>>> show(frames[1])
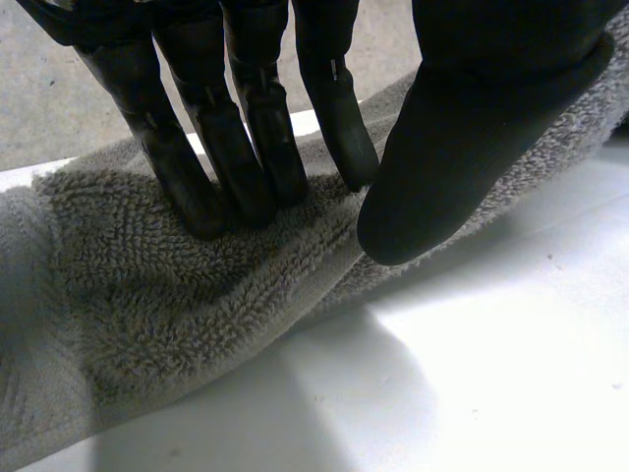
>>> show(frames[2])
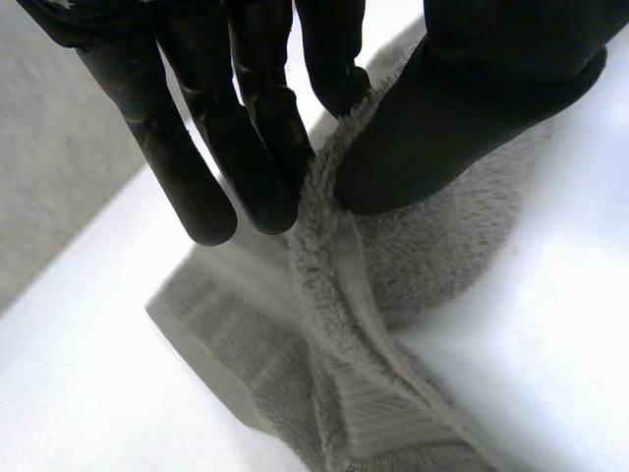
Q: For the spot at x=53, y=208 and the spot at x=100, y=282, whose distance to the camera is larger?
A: spot at x=53, y=208
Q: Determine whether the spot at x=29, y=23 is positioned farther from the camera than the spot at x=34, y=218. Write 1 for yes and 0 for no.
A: 0
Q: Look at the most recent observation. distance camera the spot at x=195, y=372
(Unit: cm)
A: 31.6
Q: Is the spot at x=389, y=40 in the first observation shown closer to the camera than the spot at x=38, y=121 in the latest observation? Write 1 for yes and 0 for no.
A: 0
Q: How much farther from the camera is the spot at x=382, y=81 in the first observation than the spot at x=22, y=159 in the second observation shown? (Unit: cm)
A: 17.7
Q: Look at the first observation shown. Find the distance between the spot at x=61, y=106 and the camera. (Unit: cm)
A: 53.1
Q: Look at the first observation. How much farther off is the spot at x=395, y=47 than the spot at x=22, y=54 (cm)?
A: 22.6
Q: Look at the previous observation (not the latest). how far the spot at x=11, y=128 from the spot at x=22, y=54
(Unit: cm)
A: 9.7
